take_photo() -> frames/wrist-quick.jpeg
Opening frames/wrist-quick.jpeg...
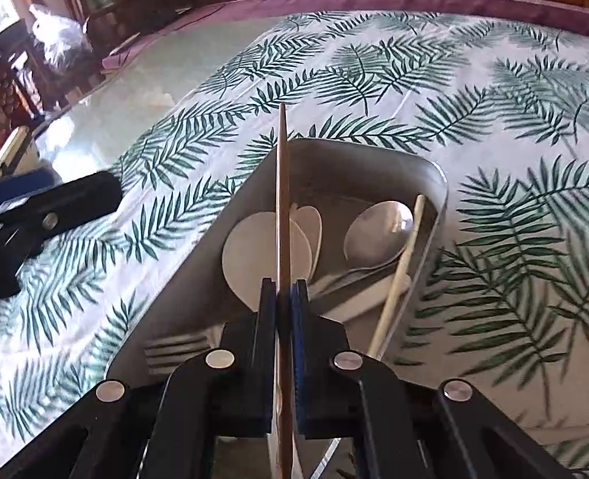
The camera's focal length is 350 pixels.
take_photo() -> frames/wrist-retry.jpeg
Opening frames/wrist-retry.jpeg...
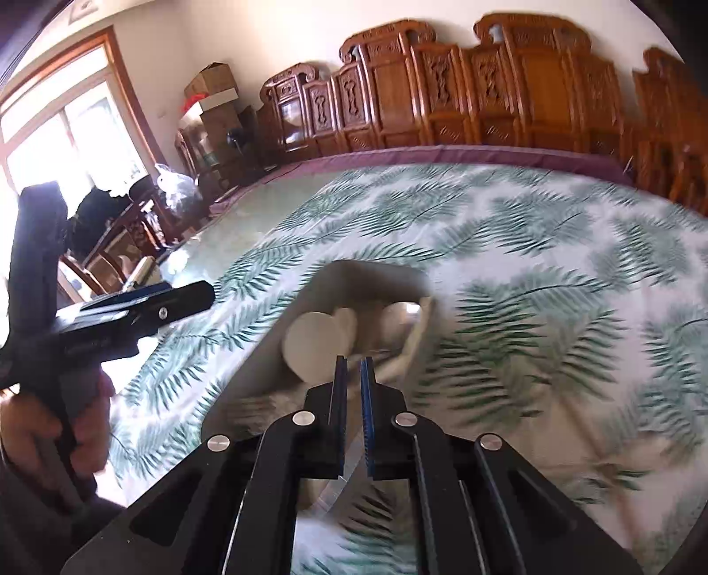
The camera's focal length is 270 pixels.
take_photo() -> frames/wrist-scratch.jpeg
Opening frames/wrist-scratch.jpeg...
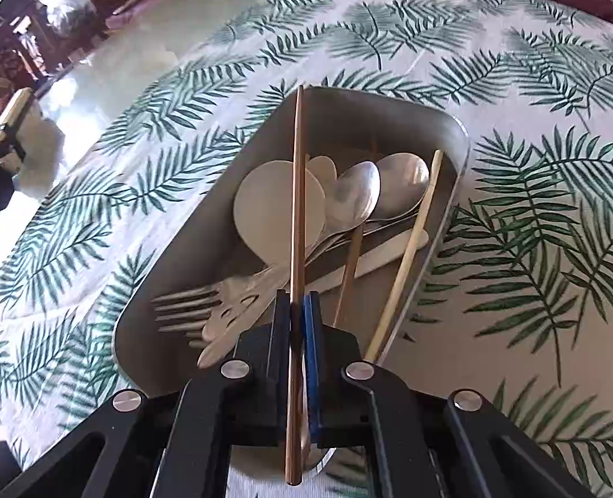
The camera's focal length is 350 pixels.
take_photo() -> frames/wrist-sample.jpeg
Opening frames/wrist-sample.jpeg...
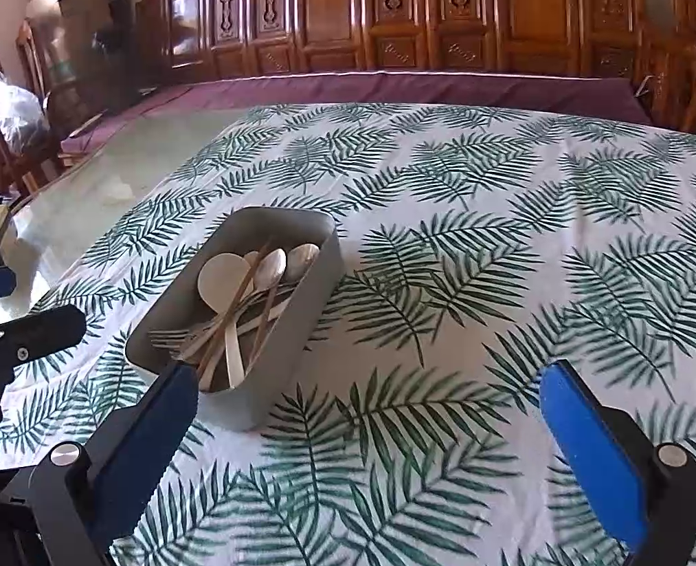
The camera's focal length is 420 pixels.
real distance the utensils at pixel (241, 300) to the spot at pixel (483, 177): 0.326 meters
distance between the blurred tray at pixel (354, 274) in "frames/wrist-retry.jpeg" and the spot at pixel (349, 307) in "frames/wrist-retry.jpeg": 0.036 meters
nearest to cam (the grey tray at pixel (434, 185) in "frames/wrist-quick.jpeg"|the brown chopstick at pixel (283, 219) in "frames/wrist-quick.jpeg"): the brown chopstick
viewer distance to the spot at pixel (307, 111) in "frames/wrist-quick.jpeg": 0.351 meters
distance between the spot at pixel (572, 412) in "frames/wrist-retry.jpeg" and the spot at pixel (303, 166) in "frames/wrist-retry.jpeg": 1.563 meters
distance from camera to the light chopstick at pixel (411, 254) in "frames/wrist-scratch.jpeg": 0.184 meters
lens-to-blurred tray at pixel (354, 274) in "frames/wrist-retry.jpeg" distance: 0.265 meters
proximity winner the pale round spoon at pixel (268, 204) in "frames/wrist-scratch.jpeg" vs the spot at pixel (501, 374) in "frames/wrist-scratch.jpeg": the spot at pixel (501, 374) in "frames/wrist-scratch.jpeg"
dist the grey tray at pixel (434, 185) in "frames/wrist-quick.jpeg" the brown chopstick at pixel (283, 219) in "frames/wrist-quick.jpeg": 0.102 meters
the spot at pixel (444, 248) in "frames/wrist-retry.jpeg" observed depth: 0.317 meters
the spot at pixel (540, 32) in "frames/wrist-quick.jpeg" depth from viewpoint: 0.349 meters
